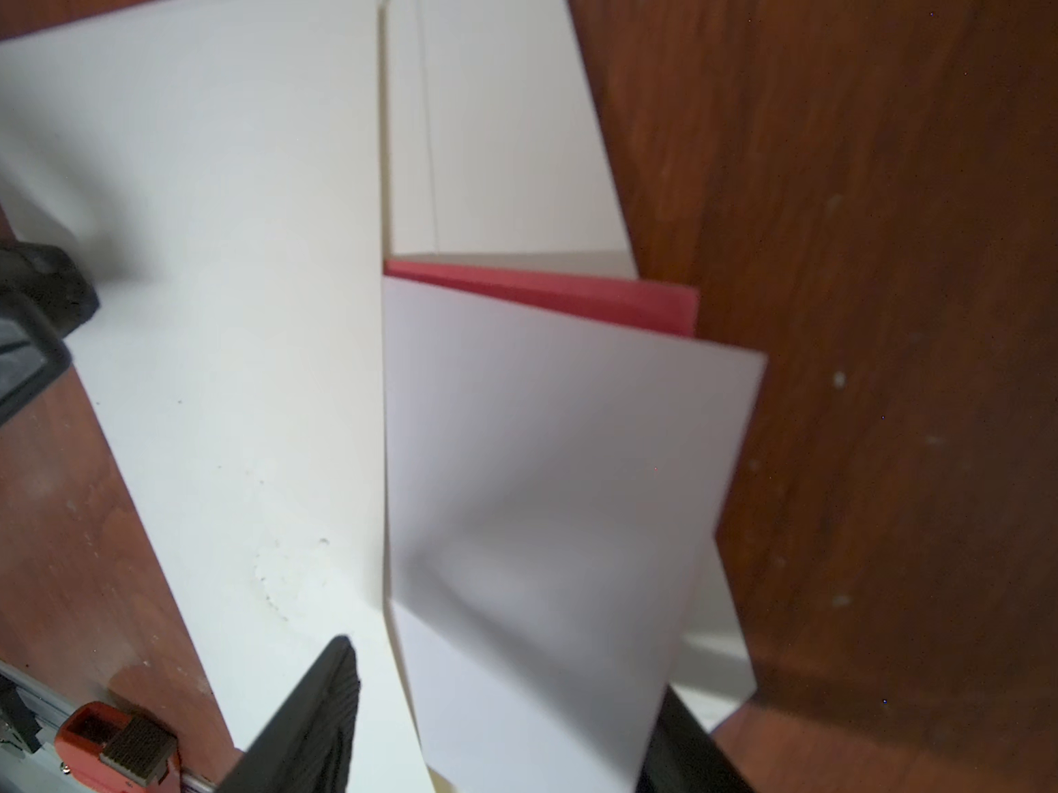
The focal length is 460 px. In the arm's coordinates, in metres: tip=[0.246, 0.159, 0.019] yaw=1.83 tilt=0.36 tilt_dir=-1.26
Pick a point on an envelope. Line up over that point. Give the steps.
Envelope: pixel (219, 284)
Where the gripper would land: (472, 659)
Error right in the picture ~ -0.056 m
Error up in the picture ~ 0.065 m
Picture right, in the arm's axes = (cos(yaw), sin(yaw)) = (cos(1.83), sin(1.83)) = (-0.256, 0.967)
Picture up, in the arm's axes = (-sin(yaw), cos(yaw)) = (-0.967, -0.256)
Move = error right * picture right + error up * picture up = -0.056 * (-0.256, 0.967) + 0.065 * (-0.967, -0.256) = (-0.049, -0.071) m
Goal = tip + move = (0.246, 0.159) + (-0.049, -0.071) = (0.197, 0.088) m
Distance to move = sqrt((-0.049)**2 + (-0.071)**2) = 0.086 m
Lined up to begin with (within 0.02 m)? 0.086 >= 0.02, so no
